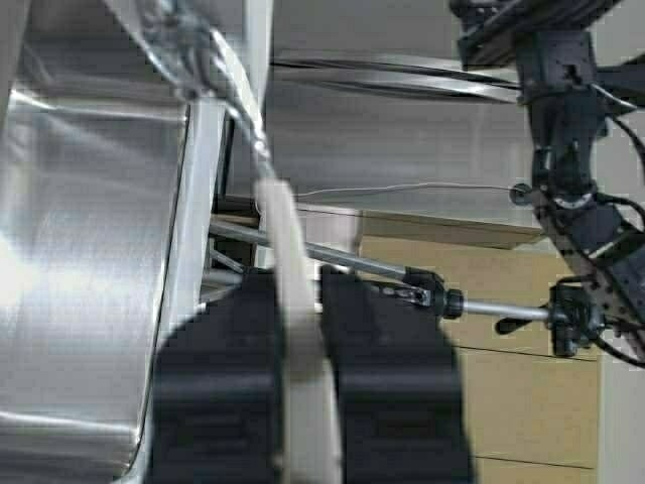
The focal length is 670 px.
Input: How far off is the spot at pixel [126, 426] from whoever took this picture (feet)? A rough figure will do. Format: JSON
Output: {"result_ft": 2}
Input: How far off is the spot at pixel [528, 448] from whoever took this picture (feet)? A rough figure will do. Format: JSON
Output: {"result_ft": 7}
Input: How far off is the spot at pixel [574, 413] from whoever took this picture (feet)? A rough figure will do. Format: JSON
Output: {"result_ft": 7}
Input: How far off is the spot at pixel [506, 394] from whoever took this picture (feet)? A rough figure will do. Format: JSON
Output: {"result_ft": 7}
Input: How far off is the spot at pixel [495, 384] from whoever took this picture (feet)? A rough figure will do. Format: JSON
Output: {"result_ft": 7}
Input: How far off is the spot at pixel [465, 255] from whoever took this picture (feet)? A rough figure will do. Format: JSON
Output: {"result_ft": 7}
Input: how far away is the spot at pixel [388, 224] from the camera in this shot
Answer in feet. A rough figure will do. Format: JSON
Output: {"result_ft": 6}
